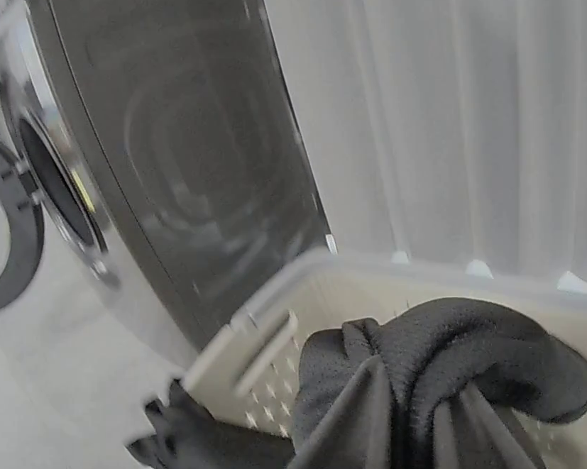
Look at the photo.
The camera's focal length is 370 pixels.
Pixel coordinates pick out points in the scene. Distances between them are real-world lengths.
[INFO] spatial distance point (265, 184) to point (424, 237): 343 mm
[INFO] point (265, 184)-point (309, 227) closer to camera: point (265, 184)
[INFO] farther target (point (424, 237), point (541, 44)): point (424, 237)
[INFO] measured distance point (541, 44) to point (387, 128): 299 mm
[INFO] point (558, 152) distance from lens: 450 mm
